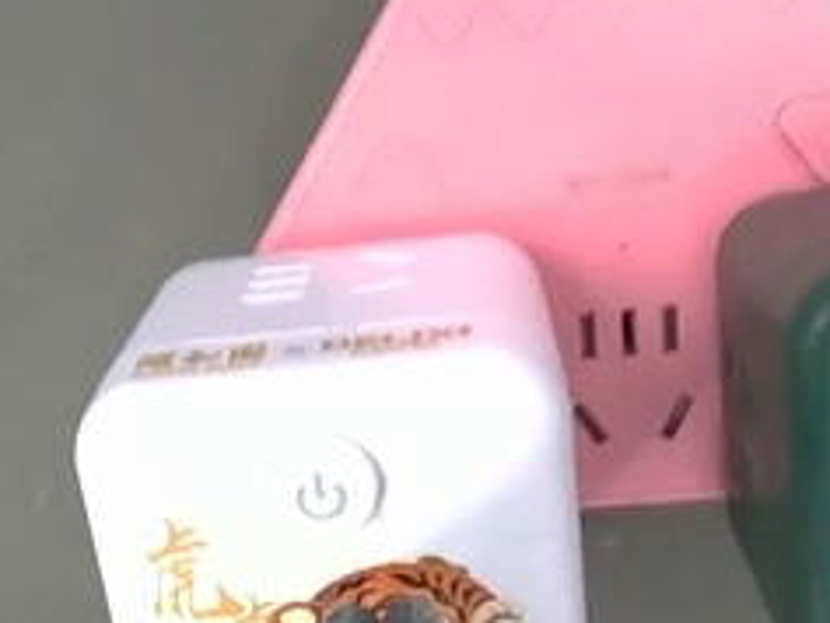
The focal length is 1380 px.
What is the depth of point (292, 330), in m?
0.17
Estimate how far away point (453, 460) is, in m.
0.15
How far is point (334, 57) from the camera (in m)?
0.24
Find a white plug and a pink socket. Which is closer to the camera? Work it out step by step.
White plug: pixel (327, 512), depth ≈ 15.6 cm
Pink socket: pixel (611, 54), depth ≈ 19.4 cm
Compare the depths: 15.6 < 19.4
Closer: white plug
